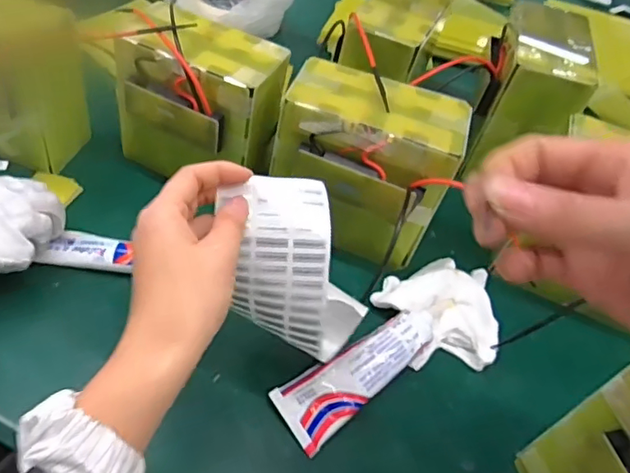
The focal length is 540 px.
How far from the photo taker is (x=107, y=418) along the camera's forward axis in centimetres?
23.4

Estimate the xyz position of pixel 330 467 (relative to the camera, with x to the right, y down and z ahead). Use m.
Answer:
(0.008, 0.157, 0.388)

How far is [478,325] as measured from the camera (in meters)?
0.465

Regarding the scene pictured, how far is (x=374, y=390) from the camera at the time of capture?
41.3 centimetres

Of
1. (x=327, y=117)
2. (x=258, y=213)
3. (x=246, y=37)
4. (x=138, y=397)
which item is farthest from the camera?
(x=246, y=37)

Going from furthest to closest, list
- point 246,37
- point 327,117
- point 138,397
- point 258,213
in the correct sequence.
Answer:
point 246,37, point 327,117, point 258,213, point 138,397

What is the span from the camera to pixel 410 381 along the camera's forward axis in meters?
0.437

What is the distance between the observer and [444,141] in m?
0.408

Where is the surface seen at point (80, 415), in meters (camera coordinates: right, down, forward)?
(-0.104, 0.078, 0.232)

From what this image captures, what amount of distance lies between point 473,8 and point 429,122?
47.0 centimetres

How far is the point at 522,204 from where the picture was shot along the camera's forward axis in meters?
0.203

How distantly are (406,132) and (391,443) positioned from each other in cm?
22.2

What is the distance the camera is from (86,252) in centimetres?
43.6

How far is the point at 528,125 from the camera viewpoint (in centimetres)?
53.2

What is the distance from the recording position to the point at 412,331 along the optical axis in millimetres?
438

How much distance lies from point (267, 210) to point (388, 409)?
0.605 ft

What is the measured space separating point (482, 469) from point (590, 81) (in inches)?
12.91

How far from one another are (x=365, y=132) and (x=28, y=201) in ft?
0.874

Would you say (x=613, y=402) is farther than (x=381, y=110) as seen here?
No

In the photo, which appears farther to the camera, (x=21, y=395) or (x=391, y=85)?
(x=391, y=85)

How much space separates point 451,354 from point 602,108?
41.4 centimetres

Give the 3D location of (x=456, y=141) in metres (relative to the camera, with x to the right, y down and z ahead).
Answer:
(0.102, -0.071, 0.410)

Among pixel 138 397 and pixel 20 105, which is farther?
pixel 20 105
